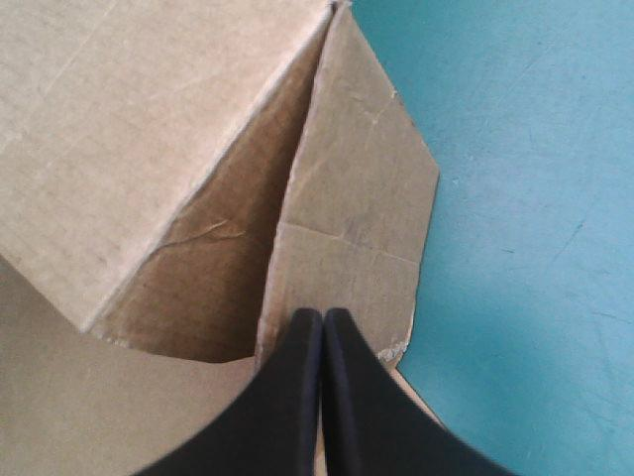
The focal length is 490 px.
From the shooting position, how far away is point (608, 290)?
254mm

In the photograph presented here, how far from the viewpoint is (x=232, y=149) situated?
0.110 meters

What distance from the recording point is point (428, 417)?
75 mm

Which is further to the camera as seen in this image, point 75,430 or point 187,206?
point 75,430

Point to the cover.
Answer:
[362,183]

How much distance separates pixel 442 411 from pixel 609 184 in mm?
150

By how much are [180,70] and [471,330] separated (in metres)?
0.217

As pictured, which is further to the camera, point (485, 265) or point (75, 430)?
point (75, 430)

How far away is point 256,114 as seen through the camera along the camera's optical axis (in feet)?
0.360

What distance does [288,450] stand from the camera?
64 millimetres

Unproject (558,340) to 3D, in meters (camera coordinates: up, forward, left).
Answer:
(-0.065, 0.257, -0.126)

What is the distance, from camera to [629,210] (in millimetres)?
257

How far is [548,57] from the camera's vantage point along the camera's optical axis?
0.282m

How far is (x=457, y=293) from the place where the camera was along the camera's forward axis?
0.277 metres

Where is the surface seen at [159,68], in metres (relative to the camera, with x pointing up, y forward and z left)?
(0.035, 0.118, 0.037)

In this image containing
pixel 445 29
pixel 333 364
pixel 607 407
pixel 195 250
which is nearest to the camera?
pixel 333 364

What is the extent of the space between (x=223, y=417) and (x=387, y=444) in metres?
0.024
